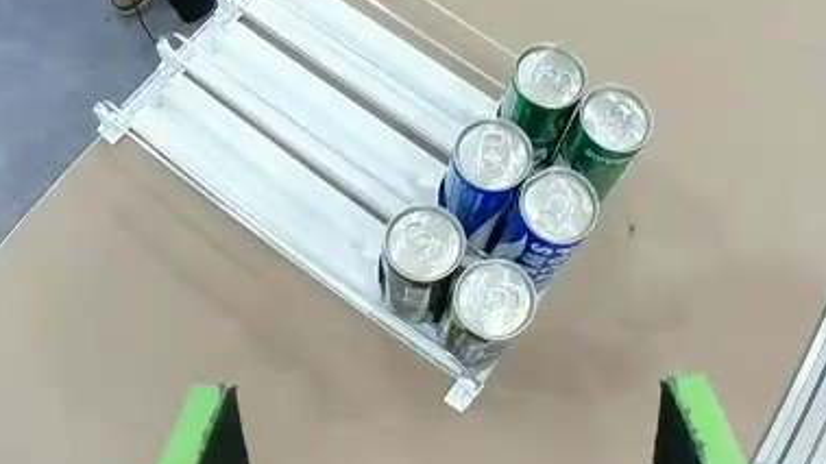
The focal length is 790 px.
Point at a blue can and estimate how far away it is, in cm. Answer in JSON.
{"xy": [489, 164], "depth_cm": 50.0}
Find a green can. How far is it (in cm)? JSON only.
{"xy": [611, 127], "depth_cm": 52.1}
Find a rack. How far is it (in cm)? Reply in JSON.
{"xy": [301, 110], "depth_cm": 65.4}
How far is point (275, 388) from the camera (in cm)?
56.1
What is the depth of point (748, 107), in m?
0.71
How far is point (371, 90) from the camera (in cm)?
66.9
